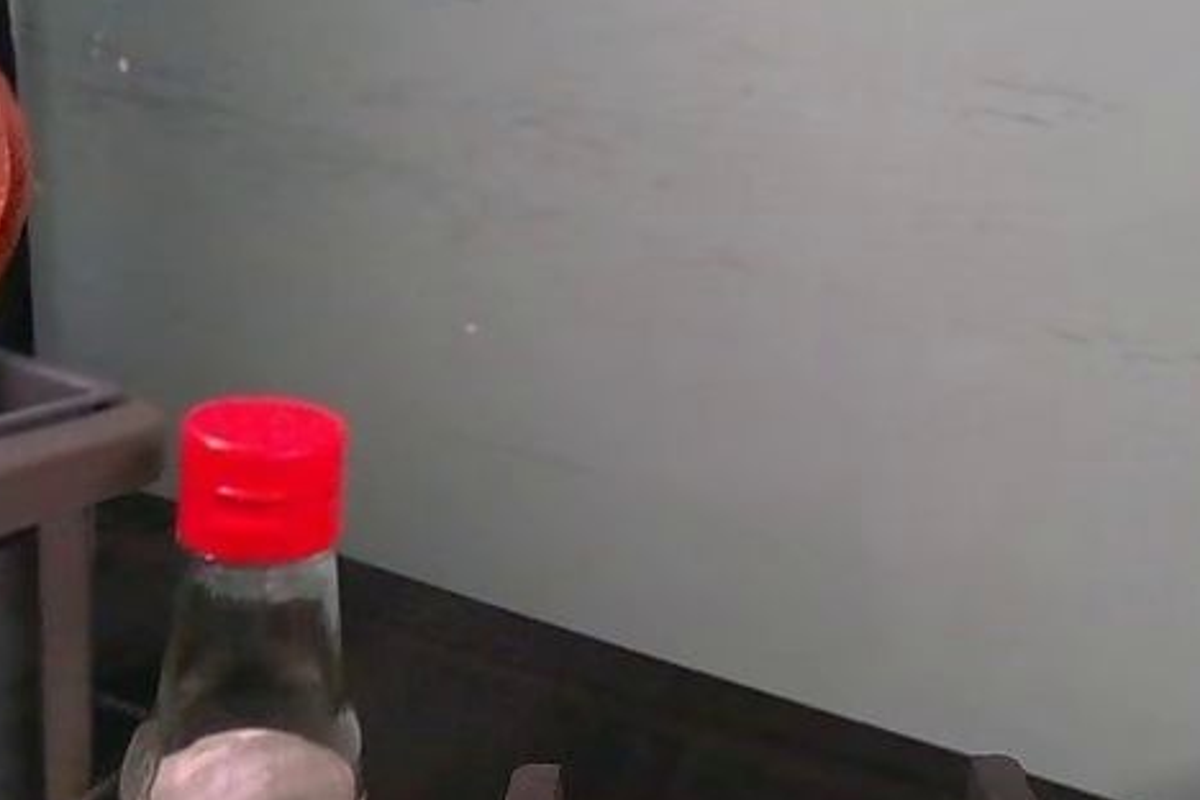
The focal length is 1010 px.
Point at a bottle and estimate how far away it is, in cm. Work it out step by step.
Pixel: (244, 798)
Opposite edges: (155, 716), (355, 716)
Size in the image = 355 − 155 = 200 px
Physical size ≈ 3.8 cm
Depth = focal length × physical size ÷ size in the image = 1010 × 3.8 ÷ 200 = 19.2 cm
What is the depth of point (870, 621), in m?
0.77
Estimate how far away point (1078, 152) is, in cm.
64.7
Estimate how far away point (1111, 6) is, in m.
0.62
